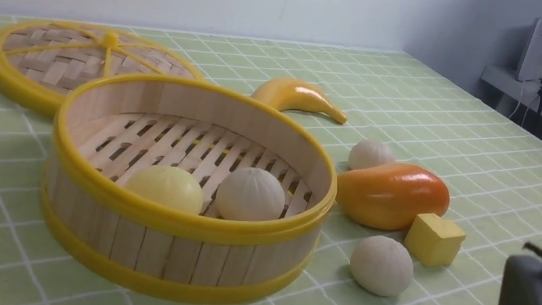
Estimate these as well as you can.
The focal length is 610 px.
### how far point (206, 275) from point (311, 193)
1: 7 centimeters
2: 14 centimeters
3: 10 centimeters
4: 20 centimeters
2

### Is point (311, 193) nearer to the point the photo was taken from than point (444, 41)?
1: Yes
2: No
1

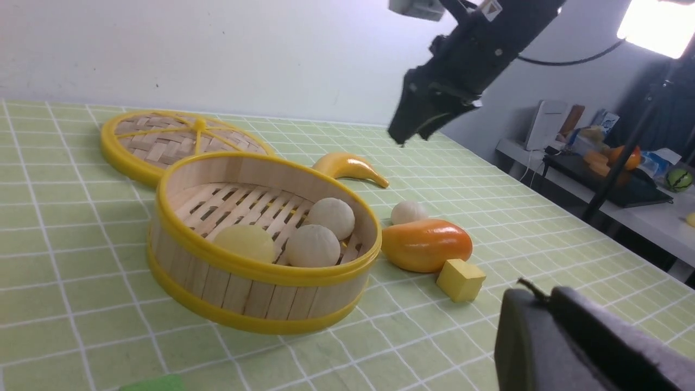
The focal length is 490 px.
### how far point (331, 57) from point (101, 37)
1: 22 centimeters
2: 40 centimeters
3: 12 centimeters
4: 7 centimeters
2

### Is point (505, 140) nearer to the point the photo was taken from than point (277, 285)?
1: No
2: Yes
1

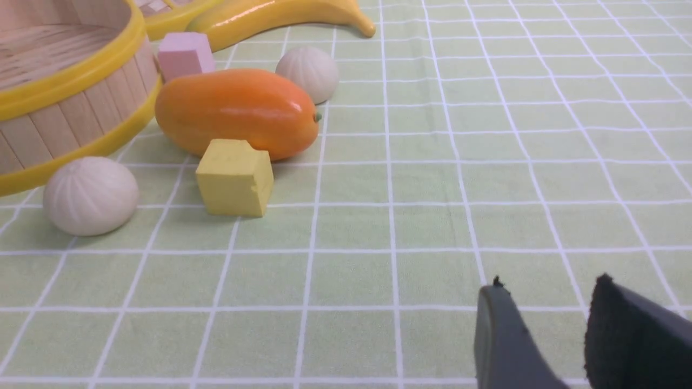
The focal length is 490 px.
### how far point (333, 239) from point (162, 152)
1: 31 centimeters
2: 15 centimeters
2

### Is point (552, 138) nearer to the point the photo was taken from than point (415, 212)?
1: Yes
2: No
2

